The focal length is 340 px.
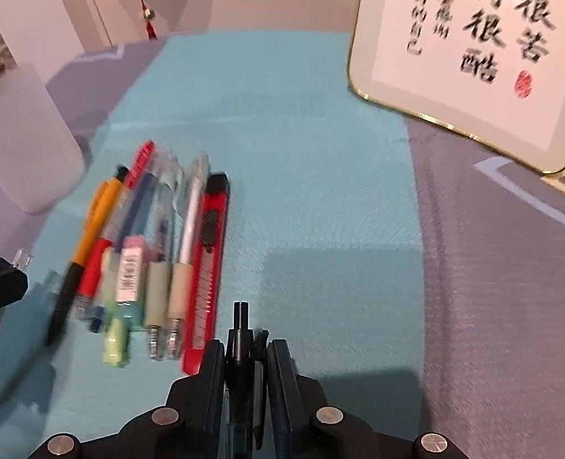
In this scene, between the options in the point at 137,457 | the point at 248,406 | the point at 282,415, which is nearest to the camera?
the point at 137,457

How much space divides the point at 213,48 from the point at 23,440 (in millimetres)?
389

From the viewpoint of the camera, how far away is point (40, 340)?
0.519 feet

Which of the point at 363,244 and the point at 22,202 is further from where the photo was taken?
the point at 22,202

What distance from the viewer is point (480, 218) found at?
0.193 meters

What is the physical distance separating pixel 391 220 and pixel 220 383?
5.53 inches

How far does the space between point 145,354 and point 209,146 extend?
0.490 ft

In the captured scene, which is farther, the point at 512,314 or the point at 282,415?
the point at 512,314

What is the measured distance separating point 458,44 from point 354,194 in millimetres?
146

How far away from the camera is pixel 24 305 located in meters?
0.172

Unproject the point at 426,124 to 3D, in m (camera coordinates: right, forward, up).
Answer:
(0.113, 0.242, 0.082)

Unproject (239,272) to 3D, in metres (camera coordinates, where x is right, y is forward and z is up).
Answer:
(-0.023, 0.180, -0.023)

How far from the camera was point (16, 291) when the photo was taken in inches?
5.59

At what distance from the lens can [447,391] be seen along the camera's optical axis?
0.137 m

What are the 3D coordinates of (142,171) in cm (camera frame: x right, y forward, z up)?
(-9.4, 22.0, 4.1)

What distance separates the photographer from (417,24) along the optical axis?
0.694ft

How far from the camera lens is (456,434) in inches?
4.90

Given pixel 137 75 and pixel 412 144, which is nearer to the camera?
pixel 412 144

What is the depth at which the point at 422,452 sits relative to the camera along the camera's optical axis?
61mm

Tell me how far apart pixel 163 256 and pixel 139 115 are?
0.162 meters

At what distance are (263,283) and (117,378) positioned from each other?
0.091 metres

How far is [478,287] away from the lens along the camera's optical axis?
16.7 centimetres

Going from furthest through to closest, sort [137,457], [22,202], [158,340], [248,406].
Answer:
[22,202] → [158,340] → [248,406] → [137,457]
